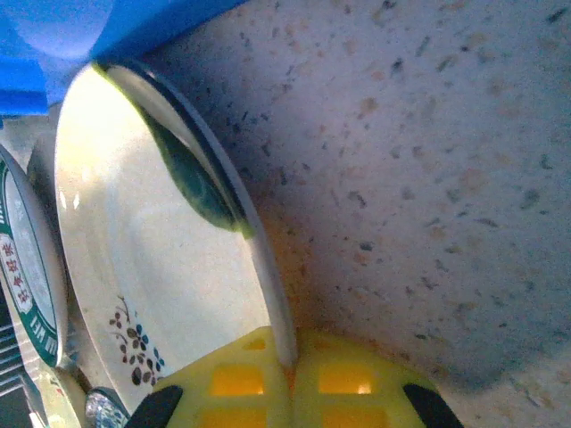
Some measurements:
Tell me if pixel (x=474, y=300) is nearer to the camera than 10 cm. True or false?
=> true
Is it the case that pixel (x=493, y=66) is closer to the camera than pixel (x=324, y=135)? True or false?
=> true
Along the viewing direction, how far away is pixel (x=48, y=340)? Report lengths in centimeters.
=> 28.7
